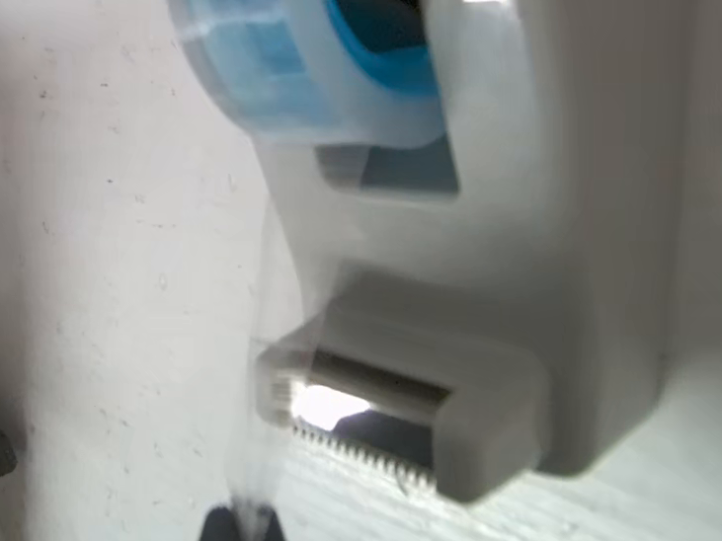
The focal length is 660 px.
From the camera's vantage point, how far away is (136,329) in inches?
7.69

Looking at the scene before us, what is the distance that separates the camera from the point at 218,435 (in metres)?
0.182

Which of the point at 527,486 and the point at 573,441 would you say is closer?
the point at 573,441

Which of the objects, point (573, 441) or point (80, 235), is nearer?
point (573, 441)

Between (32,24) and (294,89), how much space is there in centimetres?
17.3

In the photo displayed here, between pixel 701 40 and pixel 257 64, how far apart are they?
66mm

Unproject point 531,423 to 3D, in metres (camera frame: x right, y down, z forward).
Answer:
(0.021, 0.017, 0.094)

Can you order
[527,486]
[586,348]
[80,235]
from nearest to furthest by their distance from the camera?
1. [586,348]
2. [527,486]
3. [80,235]

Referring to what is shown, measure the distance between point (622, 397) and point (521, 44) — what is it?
53 millimetres

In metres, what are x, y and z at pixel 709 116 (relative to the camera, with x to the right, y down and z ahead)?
(0.048, -0.021, 0.103)

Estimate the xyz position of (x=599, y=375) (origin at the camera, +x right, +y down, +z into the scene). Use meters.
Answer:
(0.030, 0.012, 0.098)

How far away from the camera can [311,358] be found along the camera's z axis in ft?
0.338

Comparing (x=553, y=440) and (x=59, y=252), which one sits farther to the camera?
(x=59, y=252)

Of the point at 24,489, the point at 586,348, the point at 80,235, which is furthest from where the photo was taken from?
the point at 24,489

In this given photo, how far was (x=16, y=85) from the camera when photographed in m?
0.212

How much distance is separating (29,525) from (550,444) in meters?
0.241

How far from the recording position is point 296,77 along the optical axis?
0.070 meters

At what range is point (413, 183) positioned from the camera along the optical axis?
3.69 inches

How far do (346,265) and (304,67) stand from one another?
0.147ft

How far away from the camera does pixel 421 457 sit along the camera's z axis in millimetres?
90

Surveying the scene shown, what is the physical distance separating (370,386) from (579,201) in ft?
0.116

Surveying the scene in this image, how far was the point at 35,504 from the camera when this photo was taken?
258 millimetres

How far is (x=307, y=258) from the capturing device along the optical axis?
0.376 feet
